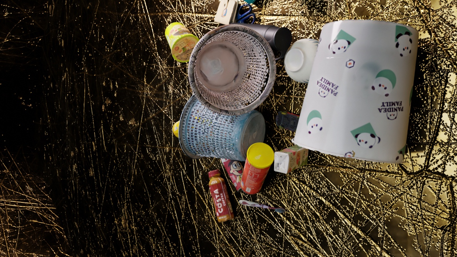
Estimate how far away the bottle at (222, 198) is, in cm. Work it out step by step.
Edge pixels: (213, 170), (226, 220)
Real size across the line of sight ≈ 18.0 cm
Size in pixels = √((226 − 213)² + (220 − 170)²) = 52 px
Focal length ≈ 330 px
Distance = focal length × real size / size in pixels = 330 × 18.0 / 52 = 114.2 cm
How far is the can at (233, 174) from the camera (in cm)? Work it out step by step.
Edge pixels: (224, 158), (241, 191)
Real size across the line of sight ≈ 12.0 cm
Size in pixels = √((241 − 224)² + (191 − 158)²) = 37 px
Distance = focal length × real size / size in pixels = 330 × 12.0 / 37 = 107.0 cm
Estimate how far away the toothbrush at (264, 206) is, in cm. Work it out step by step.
Edge pixels: (238, 201), (285, 211)
Real size across the line of sight ≈ 15.0 cm
Size in pixels = √((285 − 238)² + (211 − 201)²) = 48 px
Distance = focal length × real size / size in pixels = 330 × 15.0 / 48 = 103.1 cm
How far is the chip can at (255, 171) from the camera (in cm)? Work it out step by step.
Edge pixels: (263, 142), (252, 194)
Real size across the line of sight ≈ 15.0 cm
Size in pixels = √((263 − 252)² + (194 − 142)²) = 53 px
Distance = focal length × real size / size in pixels = 330 × 15.0 / 53 = 93.4 cm
